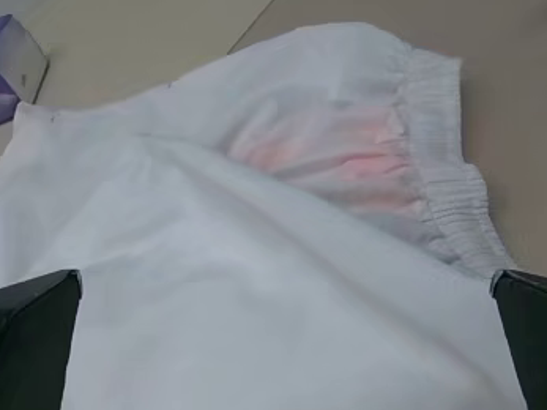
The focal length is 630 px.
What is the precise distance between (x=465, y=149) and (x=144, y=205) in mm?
168

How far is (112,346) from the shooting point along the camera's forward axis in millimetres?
278

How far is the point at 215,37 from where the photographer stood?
0.509 metres

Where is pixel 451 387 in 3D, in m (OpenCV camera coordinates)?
(0.056, 0.058, 0.196)

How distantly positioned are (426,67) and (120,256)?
7.37 inches

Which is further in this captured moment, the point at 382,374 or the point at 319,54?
the point at 319,54

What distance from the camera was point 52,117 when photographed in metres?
0.485

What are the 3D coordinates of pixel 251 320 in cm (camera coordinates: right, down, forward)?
(-0.9, 4.8, 25.2)

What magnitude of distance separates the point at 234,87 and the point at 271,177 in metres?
0.123

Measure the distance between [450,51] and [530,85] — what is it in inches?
2.52

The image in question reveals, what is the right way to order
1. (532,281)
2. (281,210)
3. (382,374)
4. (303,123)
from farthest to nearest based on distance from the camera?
(303,123) → (281,210) → (382,374) → (532,281)

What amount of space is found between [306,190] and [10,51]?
0.369 meters

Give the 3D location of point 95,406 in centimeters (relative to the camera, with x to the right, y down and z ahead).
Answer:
(-7.7, 8.7, 25.8)

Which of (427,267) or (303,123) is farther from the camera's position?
(303,123)

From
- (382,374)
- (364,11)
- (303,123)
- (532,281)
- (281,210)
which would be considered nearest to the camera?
(532,281)

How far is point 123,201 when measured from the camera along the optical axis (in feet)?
1.157

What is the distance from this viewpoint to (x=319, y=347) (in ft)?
0.741

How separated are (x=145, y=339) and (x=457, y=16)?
27.5cm

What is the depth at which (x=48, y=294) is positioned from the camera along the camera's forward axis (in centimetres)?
8.6

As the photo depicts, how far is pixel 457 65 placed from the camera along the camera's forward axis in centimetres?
31.9

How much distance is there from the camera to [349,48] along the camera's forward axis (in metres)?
0.377

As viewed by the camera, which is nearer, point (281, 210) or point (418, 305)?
point (418, 305)

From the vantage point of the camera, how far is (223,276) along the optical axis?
0.277m
